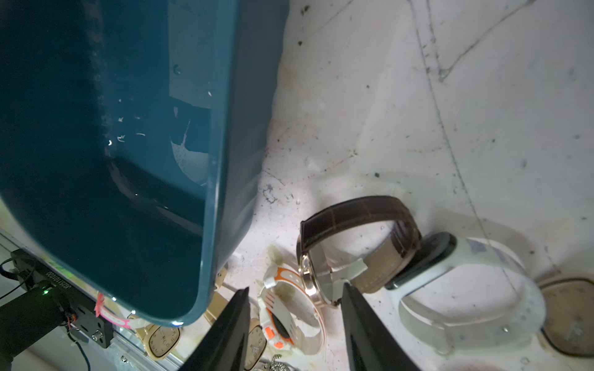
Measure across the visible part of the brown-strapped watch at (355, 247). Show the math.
Actual size ≈ 6.3 cm
Opposite edges: (299, 267), (417, 226)
Size in the image = √((417 - 299)² + (267 - 226)²) = 125 px
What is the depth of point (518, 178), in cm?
9.6
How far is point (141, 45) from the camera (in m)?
0.136
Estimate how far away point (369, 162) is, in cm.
11.6
